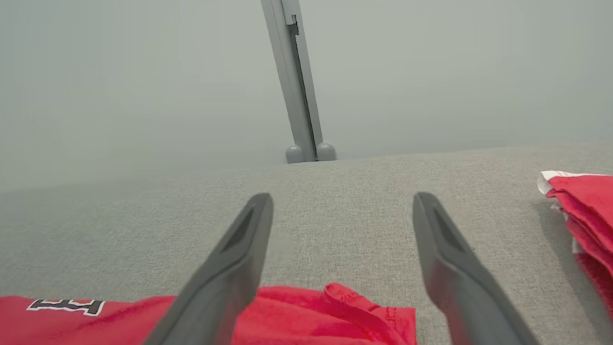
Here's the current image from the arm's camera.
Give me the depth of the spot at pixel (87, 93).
81.3 cm
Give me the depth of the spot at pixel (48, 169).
95.3 cm
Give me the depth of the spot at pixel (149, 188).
45.7 cm
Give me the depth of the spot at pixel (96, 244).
35.6 cm
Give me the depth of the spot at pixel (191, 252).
31.5 cm
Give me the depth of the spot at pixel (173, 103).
78.8 cm
